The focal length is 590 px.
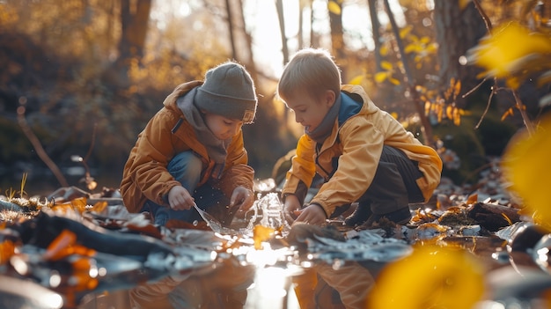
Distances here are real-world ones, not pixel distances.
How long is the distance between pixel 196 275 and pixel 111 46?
16.0 metres

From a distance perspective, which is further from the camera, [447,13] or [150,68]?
[150,68]

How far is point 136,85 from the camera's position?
15227 millimetres

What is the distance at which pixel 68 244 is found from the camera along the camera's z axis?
1.92m

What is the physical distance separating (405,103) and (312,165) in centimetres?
303

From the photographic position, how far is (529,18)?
2.31 meters

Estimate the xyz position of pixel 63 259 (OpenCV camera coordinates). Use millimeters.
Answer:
(-691, 342, 1935)

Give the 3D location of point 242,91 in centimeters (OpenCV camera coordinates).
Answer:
(-19, -36, 341)

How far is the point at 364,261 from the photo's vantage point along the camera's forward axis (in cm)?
218

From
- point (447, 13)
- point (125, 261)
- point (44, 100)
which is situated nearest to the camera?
point (125, 261)

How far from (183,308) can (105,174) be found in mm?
9481

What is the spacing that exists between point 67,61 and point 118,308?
595 inches

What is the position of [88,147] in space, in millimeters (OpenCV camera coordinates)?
(-4207, -158, 13320)

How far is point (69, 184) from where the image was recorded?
8078 mm

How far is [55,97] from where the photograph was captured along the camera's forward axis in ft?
47.3

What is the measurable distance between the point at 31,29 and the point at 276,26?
8.14 meters

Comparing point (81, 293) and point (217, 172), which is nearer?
point (81, 293)

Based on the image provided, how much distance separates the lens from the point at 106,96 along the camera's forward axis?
14875 mm

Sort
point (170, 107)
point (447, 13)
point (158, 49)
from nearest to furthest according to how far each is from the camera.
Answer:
point (170, 107), point (447, 13), point (158, 49)

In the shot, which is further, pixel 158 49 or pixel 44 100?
pixel 158 49

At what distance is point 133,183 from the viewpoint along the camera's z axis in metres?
3.44

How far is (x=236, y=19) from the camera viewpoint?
16.0 meters

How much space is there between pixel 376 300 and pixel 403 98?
687 cm
